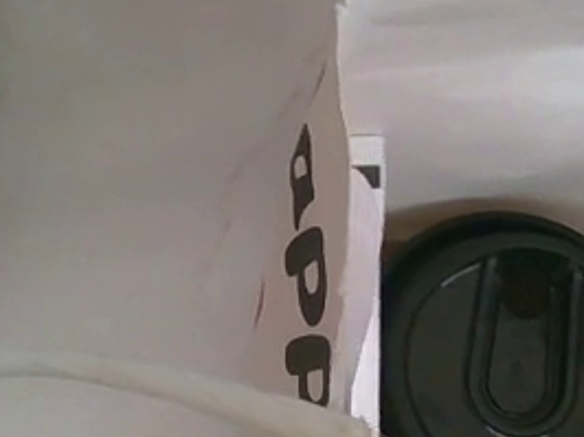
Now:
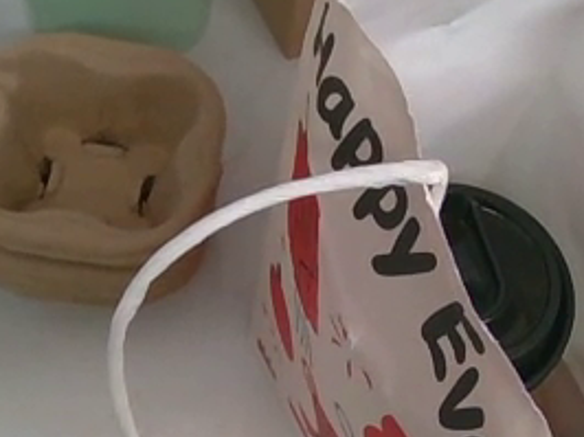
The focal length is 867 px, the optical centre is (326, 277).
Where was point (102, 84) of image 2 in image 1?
out of view
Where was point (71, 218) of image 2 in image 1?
out of view
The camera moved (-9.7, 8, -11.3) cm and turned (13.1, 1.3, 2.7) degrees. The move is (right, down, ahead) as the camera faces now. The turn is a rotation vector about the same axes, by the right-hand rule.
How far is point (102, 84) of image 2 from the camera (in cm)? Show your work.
In image 1: out of view, so can't triangulate
Depth ≈ 38.1 cm
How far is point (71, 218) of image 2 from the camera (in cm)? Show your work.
In image 1: out of view, so can't triangulate
Depth ≈ 34.1 cm
